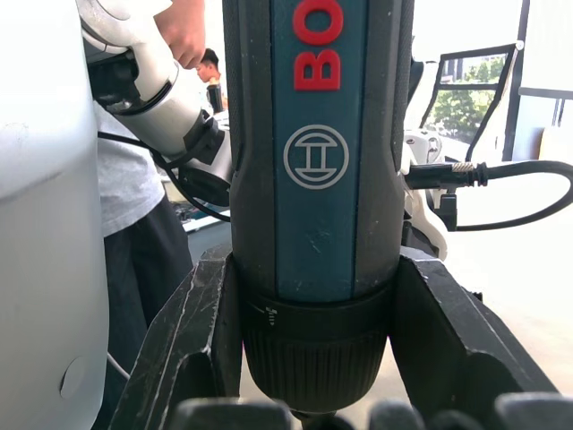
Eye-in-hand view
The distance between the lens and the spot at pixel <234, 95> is 6.8 cm.
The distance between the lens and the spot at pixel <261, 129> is 6.4 cm.
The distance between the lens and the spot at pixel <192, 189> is 31.5 cm.
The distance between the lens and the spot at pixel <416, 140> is 22.9 cm.
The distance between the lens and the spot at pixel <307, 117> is 6.2 cm.
